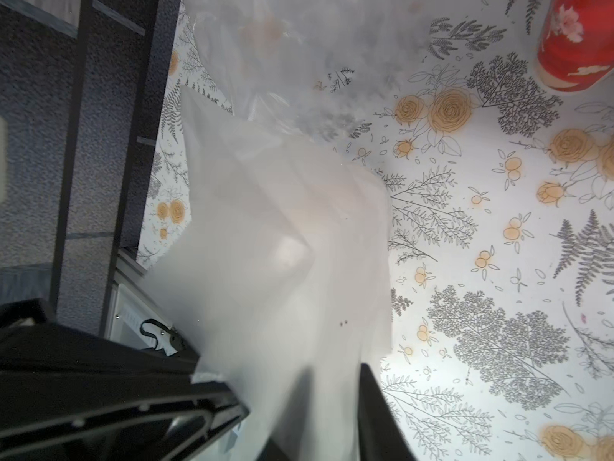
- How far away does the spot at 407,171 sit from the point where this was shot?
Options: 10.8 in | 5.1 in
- 10.8 in
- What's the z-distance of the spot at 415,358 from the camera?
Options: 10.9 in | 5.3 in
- 10.9 in
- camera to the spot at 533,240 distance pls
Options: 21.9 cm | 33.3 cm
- 21.9 cm
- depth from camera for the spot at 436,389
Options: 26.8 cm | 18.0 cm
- 26.8 cm
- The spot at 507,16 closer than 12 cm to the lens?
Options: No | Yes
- No
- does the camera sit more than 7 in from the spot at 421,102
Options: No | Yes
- Yes
